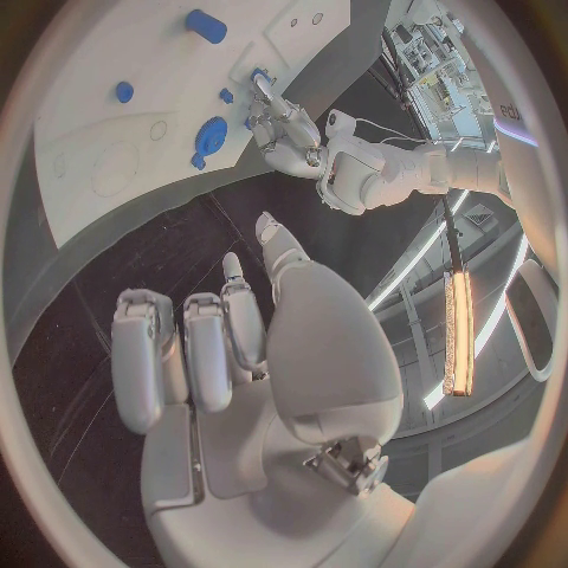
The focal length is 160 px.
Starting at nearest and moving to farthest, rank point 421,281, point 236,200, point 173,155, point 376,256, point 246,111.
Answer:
point 173,155
point 246,111
point 236,200
point 376,256
point 421,281

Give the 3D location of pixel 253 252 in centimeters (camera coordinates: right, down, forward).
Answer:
(-15.3, -15.3, 97.7)

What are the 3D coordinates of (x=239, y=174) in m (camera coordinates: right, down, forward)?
(-0.128, -0.288, 0.472)

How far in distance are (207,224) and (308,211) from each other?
25.17 inches

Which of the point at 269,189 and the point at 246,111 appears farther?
the point at 269,189

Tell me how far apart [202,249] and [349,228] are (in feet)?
3.229

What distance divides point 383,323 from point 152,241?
3.423 meters

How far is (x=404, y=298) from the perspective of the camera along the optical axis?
2339mm

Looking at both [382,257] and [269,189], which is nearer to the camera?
[269,189]

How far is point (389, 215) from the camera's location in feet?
3.412

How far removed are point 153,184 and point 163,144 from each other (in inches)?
2.39

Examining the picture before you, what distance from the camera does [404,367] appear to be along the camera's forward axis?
2.146 meters

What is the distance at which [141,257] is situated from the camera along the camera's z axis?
581 mm

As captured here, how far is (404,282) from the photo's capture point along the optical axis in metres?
2.480

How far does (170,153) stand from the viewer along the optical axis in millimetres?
174

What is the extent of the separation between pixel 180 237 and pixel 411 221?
1692 millimetres

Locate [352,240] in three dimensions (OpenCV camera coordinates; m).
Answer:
(0.553, -0.257, 1.113)

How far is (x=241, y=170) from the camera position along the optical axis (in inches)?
18.19

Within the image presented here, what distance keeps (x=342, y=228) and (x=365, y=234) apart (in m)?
0.200

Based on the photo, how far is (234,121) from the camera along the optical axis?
23.5cm

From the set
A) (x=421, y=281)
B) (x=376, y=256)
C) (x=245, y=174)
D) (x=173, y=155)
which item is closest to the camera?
(x=173, y=155)

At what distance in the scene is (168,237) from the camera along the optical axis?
26.29 inches

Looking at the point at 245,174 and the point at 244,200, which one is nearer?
the point at 245,174
